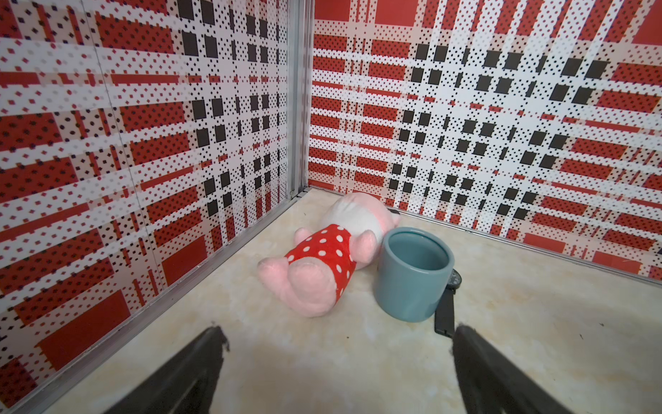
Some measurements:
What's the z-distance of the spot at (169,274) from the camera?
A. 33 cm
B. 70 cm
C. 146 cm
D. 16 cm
A.
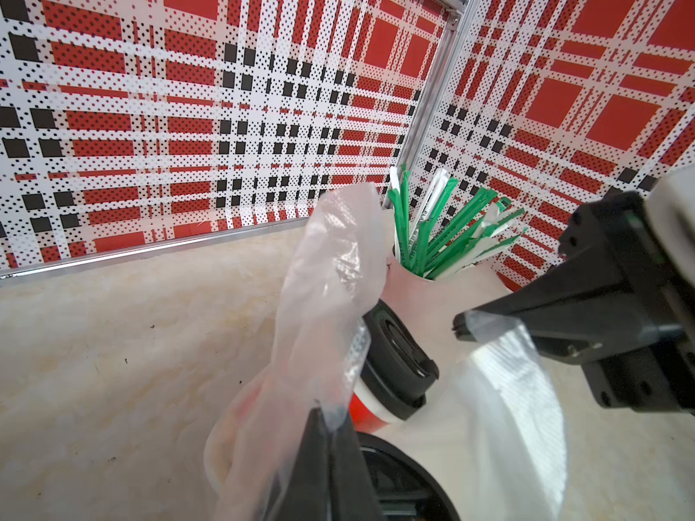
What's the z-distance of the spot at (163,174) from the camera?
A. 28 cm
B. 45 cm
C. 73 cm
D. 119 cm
B.
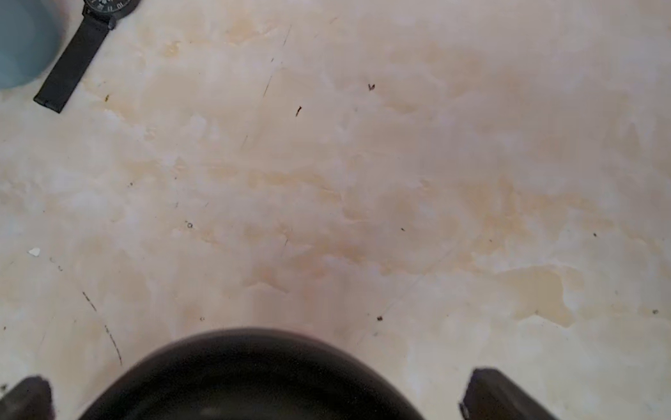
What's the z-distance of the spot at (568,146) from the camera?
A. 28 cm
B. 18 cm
A.
